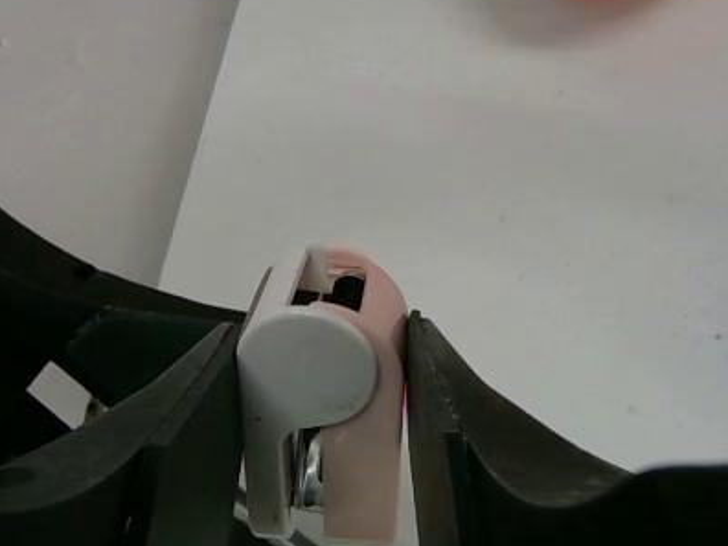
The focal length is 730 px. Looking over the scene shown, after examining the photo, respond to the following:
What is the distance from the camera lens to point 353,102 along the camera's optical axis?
1.742ft

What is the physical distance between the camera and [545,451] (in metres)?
0.081

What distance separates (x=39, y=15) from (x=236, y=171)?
199mm

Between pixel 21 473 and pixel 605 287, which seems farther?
pixel 605 287

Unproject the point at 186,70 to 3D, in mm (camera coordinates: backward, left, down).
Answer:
(-668, 166, -189)

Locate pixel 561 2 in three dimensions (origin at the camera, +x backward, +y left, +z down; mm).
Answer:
(-428, -118, -162)

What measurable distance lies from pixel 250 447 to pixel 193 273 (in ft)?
1.646

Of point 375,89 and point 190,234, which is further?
point 190,234

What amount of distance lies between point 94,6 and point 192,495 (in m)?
0.594

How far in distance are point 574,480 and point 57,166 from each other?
2.037 ft

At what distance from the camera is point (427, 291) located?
1.531 feet

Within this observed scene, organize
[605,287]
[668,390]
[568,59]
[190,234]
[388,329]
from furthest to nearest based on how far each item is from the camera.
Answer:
[190,234], [568,59], [605,287], [668,390], [388,329]

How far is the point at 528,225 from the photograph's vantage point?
0.426m

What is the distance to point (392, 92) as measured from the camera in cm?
50.7

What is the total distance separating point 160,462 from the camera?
0.265 feet

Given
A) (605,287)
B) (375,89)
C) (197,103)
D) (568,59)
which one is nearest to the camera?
(605,287)

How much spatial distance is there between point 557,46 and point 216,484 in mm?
384

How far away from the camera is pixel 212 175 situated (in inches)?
24.88

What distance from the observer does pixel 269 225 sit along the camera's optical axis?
1.881 feet

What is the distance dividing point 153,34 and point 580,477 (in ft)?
2.116

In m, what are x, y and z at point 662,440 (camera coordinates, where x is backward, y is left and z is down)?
(-0.363, -0.148, 0.083)

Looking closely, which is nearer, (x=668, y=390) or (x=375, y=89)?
(x=668, y=390)

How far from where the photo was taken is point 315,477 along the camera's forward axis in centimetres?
15.4
